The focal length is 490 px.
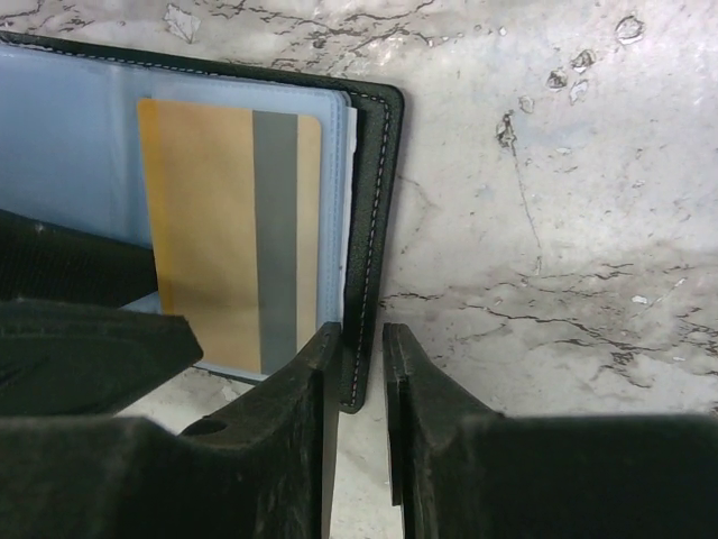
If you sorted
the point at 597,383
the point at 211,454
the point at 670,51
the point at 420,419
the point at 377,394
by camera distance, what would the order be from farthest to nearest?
the point at 377,394 → the point at 597,383 → the point at 670,51 → the point at 420,419 → the point at 211,454

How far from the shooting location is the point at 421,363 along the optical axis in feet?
0.346

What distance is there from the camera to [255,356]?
0.541ft

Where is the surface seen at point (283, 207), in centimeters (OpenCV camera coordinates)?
(-2.1, -1.8, 14.1)

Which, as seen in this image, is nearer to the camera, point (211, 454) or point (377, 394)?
point (211, 454)

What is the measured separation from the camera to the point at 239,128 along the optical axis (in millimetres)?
137

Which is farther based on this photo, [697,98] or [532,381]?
[532,381]

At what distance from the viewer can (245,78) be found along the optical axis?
0.139 meters

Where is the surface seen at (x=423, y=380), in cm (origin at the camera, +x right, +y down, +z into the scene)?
(1.3, 2.2, 9.6)

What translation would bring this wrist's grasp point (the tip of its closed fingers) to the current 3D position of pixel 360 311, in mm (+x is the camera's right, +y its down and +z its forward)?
(-1, -6, 1)

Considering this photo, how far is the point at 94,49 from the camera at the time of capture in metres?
0.154

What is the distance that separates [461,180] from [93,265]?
0.114 metres

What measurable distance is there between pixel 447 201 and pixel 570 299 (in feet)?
0.146

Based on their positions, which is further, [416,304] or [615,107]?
[416,304]

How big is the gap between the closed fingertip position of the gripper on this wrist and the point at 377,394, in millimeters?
27

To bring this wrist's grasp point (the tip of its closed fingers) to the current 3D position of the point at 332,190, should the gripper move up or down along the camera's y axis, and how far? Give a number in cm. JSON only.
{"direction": "up", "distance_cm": 4.1}

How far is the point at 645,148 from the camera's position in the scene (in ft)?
0.385

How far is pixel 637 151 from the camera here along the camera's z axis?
0.387ft

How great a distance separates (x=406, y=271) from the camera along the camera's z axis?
146mm

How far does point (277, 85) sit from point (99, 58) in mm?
62

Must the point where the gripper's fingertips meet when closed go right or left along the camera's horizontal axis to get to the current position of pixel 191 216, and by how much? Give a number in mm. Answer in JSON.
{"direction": "left", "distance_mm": 52}

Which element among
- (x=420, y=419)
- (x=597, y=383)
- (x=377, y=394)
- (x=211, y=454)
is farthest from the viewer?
(x=377, y=394)

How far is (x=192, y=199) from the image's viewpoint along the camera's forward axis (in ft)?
0.483

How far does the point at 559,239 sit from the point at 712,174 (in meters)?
0.039

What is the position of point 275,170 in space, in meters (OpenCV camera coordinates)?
(-0.023, -0.028, 0.138)

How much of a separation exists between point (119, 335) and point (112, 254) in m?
0.045

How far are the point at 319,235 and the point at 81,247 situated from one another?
0.236 feet
